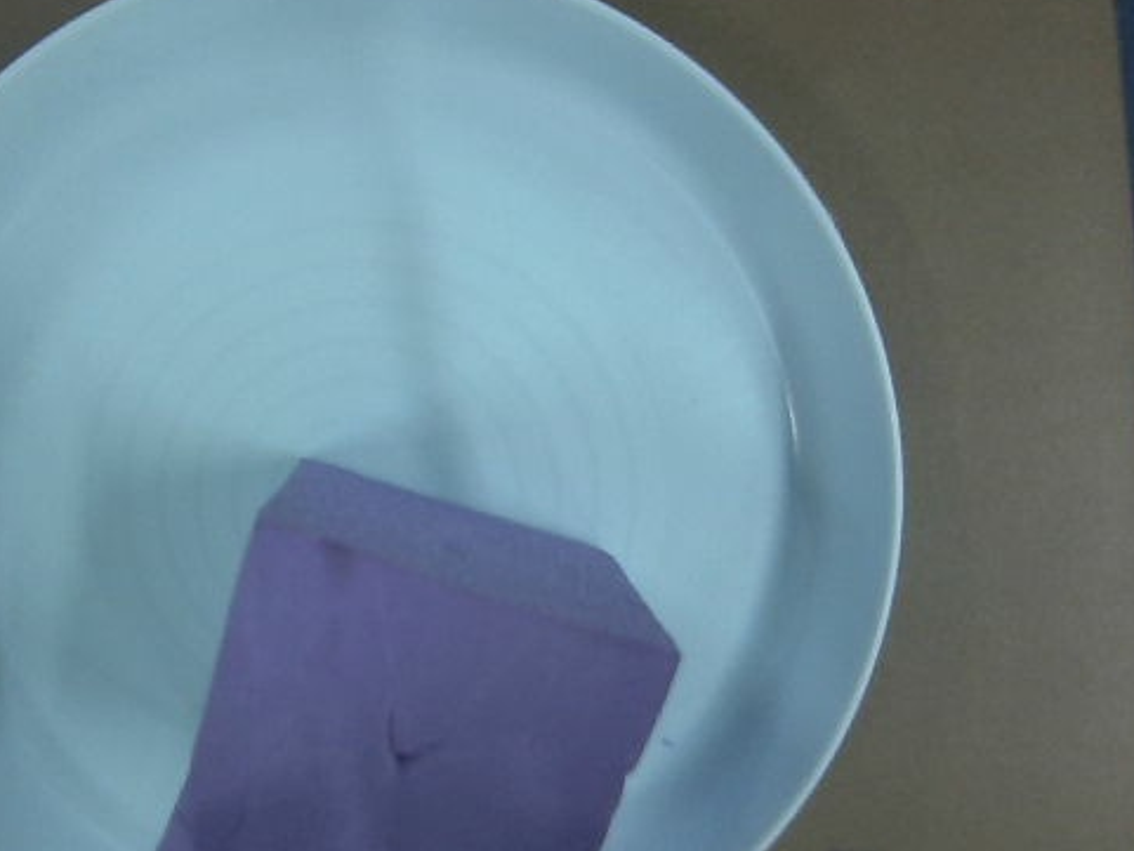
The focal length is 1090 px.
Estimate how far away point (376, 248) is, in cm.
20.4
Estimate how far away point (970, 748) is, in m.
0.222
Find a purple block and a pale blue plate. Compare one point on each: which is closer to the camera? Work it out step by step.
Purple block: at (413, 779), depth ≈ 15.5 cm
Pale blue plate: at (357, 210), depth ≈ 20.3 cm
Compare the depths: 15.5 < 20.3
Answer: purple block
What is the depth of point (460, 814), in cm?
15.5
